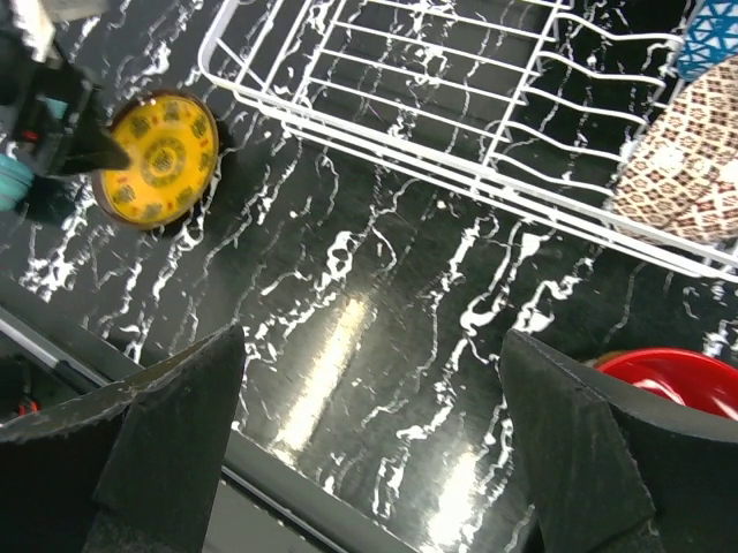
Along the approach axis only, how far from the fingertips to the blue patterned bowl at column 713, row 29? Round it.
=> About 26 centimetres.
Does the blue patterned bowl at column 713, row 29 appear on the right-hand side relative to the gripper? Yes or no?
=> Yes
